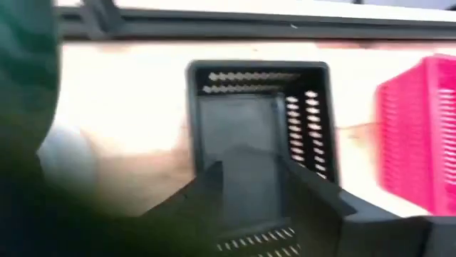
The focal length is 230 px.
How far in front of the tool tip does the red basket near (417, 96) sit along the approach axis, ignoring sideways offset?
The red basket near (417, 96): 12.9 cm.
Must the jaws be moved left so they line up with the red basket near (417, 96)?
no
